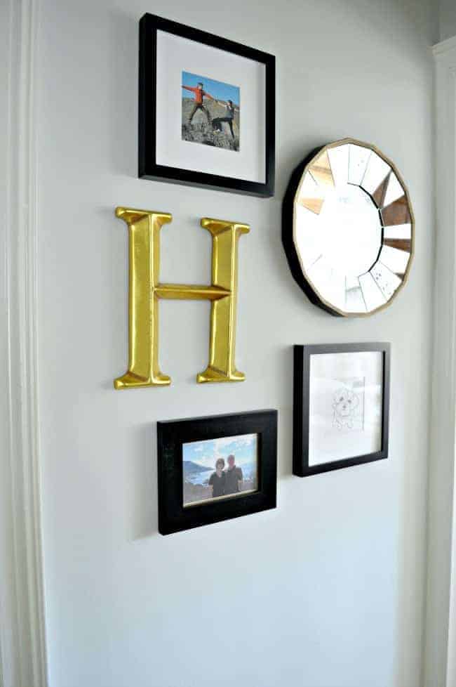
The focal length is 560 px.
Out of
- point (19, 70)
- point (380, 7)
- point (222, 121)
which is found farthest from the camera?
point (380, 7)

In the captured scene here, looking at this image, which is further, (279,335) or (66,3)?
(279,335)

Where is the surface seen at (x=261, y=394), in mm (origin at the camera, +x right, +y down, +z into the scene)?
(72, 110, 1219)

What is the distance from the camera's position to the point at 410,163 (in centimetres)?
150

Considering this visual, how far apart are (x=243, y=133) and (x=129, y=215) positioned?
31 cm

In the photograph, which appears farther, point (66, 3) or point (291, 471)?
point (291, 471)

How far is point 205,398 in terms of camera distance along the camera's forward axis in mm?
1135

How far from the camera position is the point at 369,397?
4.63ft

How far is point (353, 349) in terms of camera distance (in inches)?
53.4

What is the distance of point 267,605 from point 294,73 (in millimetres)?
1172

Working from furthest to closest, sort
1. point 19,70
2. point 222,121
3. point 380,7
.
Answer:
1. point 380,7
2. point 222,121
3. point 19,70

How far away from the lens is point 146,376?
104cm

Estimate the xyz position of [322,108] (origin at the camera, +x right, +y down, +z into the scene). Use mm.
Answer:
(217, -541, 1300)

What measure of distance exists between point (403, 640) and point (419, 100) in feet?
4.80

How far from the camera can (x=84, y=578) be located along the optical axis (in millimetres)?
994

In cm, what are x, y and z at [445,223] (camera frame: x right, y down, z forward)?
(59, -33, 154)

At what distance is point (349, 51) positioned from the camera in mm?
1343

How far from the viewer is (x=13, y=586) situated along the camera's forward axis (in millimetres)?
914

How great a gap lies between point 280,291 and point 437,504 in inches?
31.9

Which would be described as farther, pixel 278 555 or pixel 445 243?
pixel 445 243

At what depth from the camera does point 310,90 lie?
1.28 m

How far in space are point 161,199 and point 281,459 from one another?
2.01 feet

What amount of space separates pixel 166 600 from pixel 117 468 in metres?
0.29
